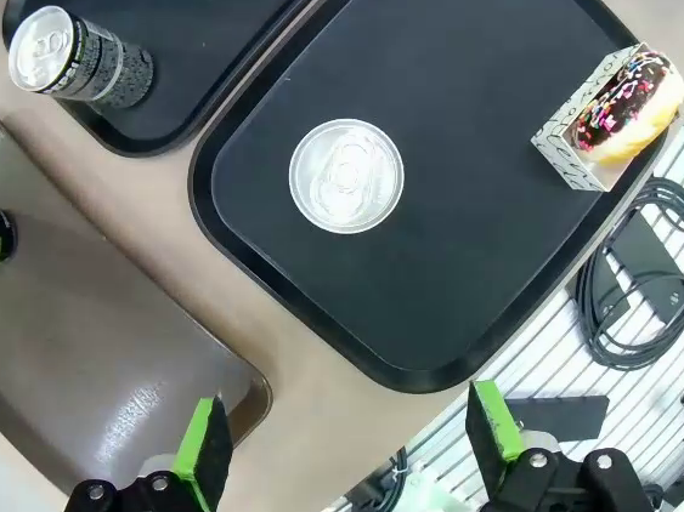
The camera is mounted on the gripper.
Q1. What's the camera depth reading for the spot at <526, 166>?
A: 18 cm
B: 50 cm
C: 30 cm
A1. C: 30 cm

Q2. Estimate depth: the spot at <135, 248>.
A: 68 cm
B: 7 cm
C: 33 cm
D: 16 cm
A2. C: 33 cm

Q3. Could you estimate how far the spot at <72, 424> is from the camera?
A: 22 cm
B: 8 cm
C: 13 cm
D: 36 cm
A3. D: 36 cm

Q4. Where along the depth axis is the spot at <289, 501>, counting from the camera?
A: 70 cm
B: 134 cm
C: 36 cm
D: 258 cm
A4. C: 36 cm

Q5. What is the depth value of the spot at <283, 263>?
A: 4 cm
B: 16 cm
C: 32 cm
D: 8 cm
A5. C: 32 cm

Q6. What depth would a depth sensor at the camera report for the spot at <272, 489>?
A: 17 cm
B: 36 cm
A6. B: 36 cm

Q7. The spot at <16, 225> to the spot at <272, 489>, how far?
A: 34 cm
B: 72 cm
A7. A: 34 cm

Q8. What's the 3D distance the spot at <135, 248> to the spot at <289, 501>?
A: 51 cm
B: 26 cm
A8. B: 26 cm

